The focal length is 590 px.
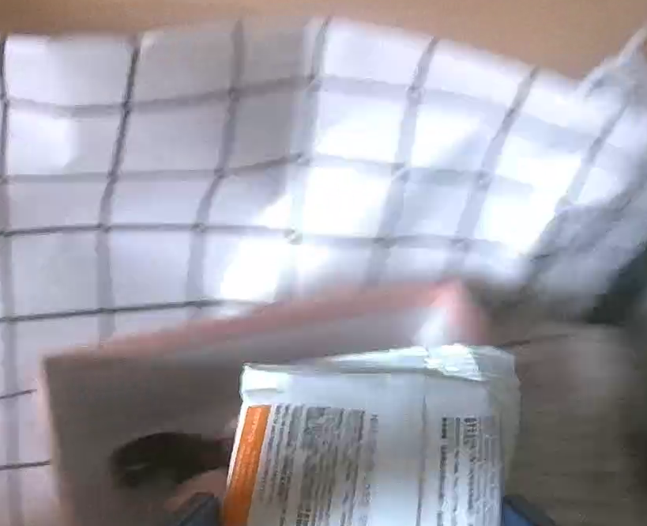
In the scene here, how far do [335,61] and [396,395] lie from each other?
0.167 meters

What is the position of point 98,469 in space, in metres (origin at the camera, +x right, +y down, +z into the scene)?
(-0.092, 0.080, 0.216)

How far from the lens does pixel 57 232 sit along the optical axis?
0.825ft

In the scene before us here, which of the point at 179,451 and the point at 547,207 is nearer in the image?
the point at 179,451

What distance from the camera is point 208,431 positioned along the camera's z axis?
24.2 centimetres

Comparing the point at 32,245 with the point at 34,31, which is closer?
the point at 34,31

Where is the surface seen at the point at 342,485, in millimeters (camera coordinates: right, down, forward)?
(4, 51, 130)

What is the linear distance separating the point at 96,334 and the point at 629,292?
0.293 meters

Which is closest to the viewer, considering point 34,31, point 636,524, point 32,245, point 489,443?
point 489,443

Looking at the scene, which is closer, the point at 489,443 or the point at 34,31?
the point at 489,443

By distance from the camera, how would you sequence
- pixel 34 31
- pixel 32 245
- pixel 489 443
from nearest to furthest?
pixel 489 443 → pixel 34 31 → pixel 32 245

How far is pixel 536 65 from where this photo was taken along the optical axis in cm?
28.3

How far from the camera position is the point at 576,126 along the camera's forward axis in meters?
0.264

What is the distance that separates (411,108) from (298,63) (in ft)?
0.190

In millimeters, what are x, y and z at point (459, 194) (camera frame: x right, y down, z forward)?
(69, -36, 297)

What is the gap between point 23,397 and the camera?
0.243 m

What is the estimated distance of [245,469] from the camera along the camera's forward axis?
135 mm

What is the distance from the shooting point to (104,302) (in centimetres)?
26.3

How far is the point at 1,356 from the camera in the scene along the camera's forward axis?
0.233m

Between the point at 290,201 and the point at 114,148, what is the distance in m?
0.096

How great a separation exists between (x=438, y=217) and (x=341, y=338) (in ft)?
0.280

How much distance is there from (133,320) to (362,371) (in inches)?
5.97

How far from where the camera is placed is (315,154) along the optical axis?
0.281m
